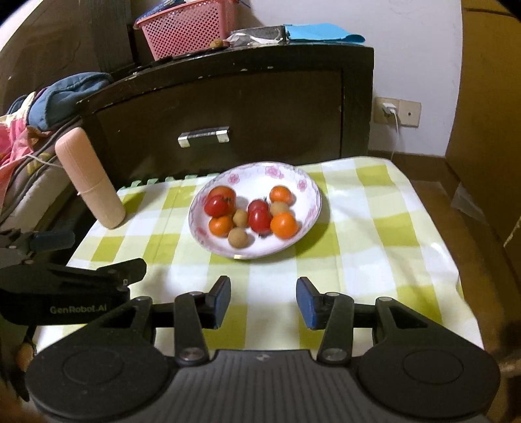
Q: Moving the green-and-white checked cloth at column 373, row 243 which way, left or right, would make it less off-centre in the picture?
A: Left
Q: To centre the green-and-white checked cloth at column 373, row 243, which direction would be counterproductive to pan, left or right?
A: Left
